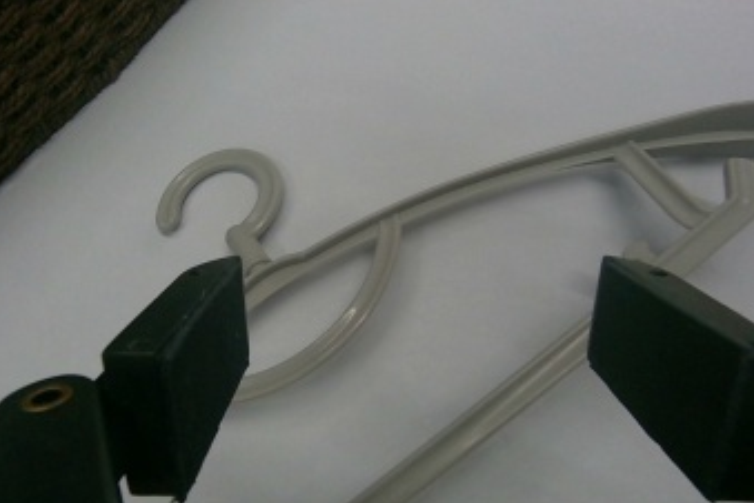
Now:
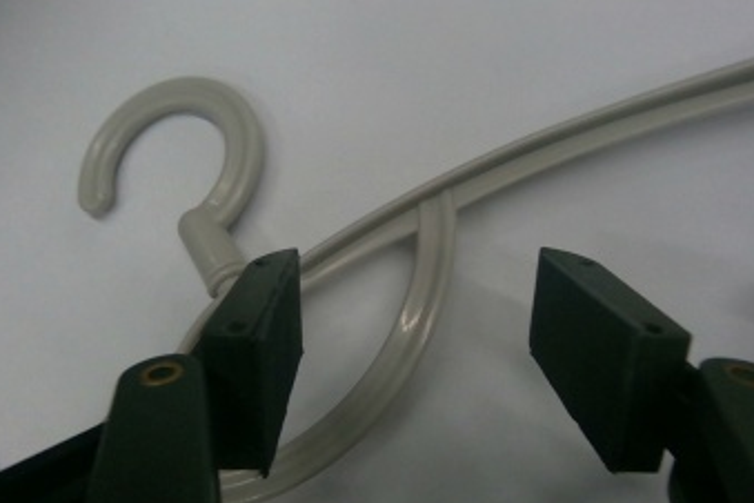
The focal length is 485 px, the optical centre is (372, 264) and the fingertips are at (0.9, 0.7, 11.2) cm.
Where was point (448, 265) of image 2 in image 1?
[391, 264]
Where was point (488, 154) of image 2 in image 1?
[421, 194]
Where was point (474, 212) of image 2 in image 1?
[414, 228]
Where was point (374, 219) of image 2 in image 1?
[351, 231]
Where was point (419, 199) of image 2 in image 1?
[378, 218]
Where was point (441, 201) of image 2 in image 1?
[392, 220]
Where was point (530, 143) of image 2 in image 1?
[447, 188]
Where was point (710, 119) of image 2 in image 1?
[555, 179]
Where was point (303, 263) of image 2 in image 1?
[296, 260]
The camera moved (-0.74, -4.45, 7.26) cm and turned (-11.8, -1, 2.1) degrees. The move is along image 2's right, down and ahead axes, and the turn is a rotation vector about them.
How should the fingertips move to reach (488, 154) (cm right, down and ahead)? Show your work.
In image 1: (421, 194)
Lens distortion: small
Without the rotation = (421, 194) rotated by (11.8, 1, -2.1) degrees = (428, 85)
Shift in y = 85 - 154 = -69 px
Pixels from centre = 85 - 264 = -179 px
Depth = (focal length · move down - pixels from centre · move ahead) / shift = (485 · (-4.45) - (-179) · 7.26) / (-69) = (-2158.25 - (-1299.54)) / (-69) = -858.71 / (-69) = 12.4 cm
Right of the camera = (x - centre x) · depth / focal length = (488 - 372) · 12.4 / 485 = 3.0 cm
Down from the camera = (y - centre y) · depth / focal length = (154 - 264) · 12.4 / 485 = -2.8 cm
Offset = (right, down, depth) - fingertips = (3.0, -2.8, 12.4) - (0.9, 0.7, 11.2) = (2.1, -3.5, 1.2) cm
Between the fingers? no
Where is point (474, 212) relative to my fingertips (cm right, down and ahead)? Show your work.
In image 1: (414, 228)
Lens distortion: small
Without the rotation = (414, 228) rotated by (11.8, 1, -2.1) degrees = (421, 123)
Shift in y = 123 - 212 = -89 px
Pixels from centre = 123 - 264 = -141 px
Depth = (focal length · move down - pixels from centre · move ahead) / shift = (485 · (-4.45) - (-141) · 7.26) / (-89) = (-2158.25 - (-1023.66)) / (-89) = -1134.59 / (-89) = 12.7 cm
Right of the camera = (x - centre x) · depth / focal length = (474 - 372) · 12.7 / 485 = 2.7 cm
Down from the camera = (y - centre y) · depth / focal length = (212 - 264) · 12.7 / 485 = -1.4 cm
Offset = (right, down, depth) - fingertips = (2.7, -1.4, 12.7) - (0.9, 0.7, 11.2) = (1.8, -2.1, 1.5) cm
Between the fingers? no
